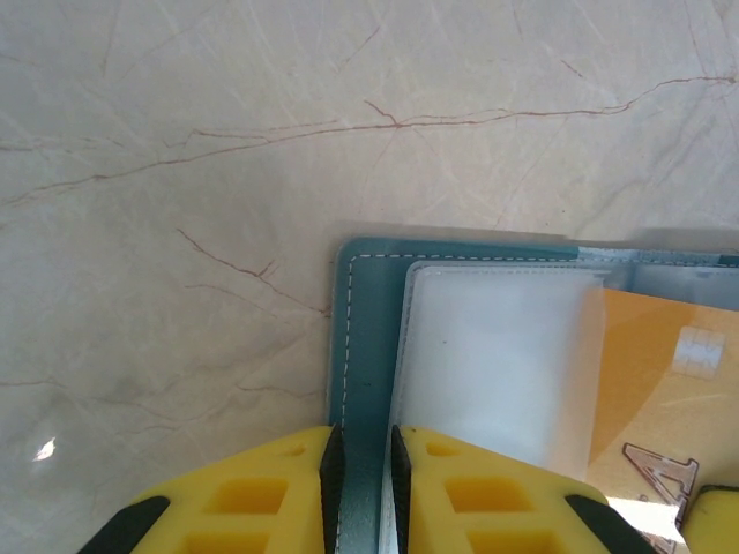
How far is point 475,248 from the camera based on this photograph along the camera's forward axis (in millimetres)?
99

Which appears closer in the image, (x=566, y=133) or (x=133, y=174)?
(x=133, y=174)

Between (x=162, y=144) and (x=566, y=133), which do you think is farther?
(x=566, y=133)

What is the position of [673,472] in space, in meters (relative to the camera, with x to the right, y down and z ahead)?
(0.072, 0.045, 0.104)

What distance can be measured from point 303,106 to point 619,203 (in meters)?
0.08

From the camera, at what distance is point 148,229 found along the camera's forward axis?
0.08 m

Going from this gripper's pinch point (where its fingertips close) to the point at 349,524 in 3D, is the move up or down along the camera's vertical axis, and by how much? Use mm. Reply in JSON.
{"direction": "down", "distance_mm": 18}

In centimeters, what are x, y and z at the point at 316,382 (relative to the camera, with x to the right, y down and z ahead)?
(-0.9, 2.1, 9.2)

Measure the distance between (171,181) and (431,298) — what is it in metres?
0.06

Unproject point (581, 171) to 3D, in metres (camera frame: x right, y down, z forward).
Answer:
(0.051, -0.025, 0.106)

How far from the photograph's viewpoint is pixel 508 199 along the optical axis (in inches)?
3.95

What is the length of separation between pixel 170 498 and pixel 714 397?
0.367 feet

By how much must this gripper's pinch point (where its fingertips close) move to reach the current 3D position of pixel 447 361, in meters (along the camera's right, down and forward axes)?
(0.018, -0.017, 0.006)

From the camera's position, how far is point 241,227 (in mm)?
83

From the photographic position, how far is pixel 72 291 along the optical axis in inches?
2.96

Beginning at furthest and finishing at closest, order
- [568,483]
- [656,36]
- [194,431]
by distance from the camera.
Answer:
[656,36] > [194,431] > [568,483]

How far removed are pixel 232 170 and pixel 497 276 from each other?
5.9 cm

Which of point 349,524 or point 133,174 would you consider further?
point 349,524

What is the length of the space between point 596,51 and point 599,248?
0.04 meters

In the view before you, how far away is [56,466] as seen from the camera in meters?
0.08

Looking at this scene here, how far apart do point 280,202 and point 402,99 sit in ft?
0.10

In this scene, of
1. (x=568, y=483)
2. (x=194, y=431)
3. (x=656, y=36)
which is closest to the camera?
(x=568, y=483)

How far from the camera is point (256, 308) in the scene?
8.6cm

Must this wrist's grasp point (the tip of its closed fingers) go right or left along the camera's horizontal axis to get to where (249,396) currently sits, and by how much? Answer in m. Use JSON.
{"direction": "left", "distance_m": 0.023}

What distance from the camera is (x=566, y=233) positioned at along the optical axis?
107mm

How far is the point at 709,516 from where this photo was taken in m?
0.10

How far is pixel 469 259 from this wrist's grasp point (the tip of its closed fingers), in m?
0.05
